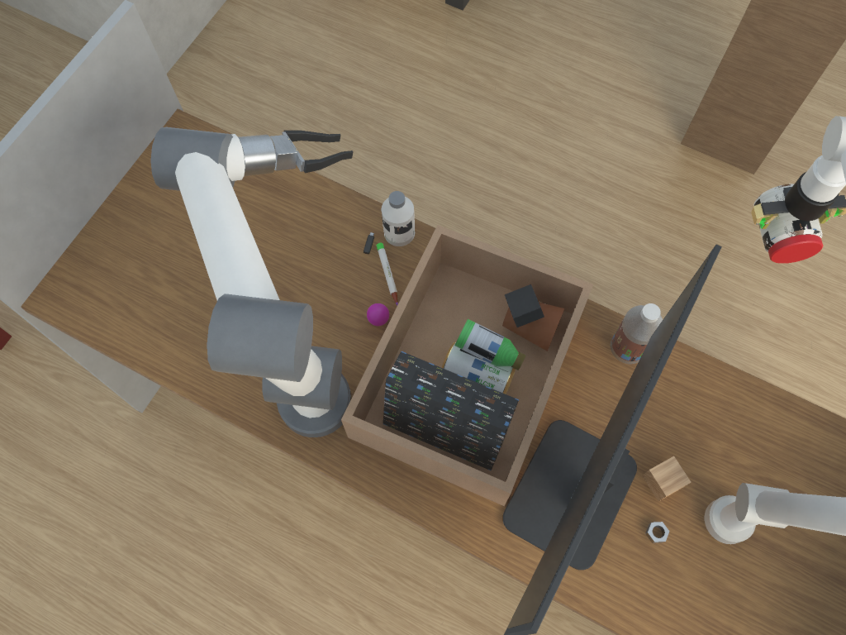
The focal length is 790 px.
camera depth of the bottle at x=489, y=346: 4.5 feet
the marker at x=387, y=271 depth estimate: 5.0 feet
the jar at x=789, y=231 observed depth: 4.0 feet
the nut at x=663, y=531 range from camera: 4.4 feet
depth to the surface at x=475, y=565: 6.6 feet
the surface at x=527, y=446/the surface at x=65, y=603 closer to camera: the surface at x=527, y=446
